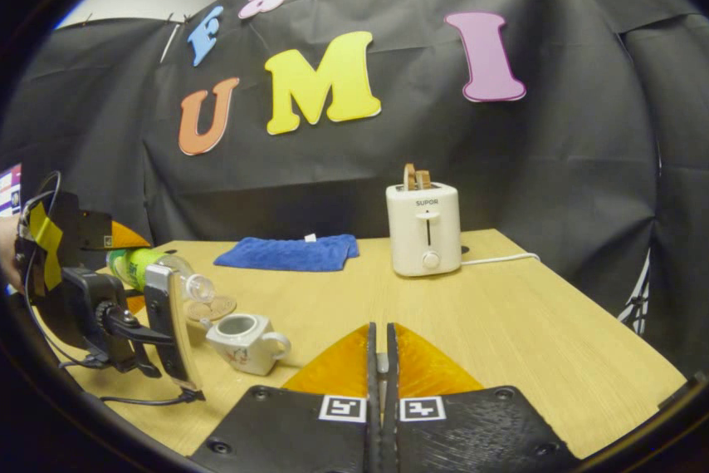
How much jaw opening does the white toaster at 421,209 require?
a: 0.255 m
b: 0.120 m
b
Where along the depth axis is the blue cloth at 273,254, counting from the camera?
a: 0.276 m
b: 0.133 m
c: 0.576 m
c
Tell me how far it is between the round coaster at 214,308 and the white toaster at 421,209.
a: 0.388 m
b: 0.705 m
a
